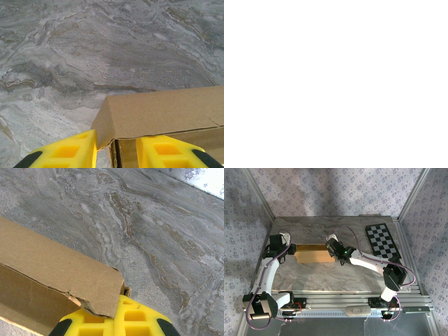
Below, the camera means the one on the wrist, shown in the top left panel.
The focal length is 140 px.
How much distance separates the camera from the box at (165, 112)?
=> 3.7 inches
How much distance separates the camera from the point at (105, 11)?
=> 13.4 inches
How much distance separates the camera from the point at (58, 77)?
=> 11.1 inches
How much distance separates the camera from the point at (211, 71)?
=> 12.4 inches
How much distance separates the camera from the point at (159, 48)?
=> 12.6 inches
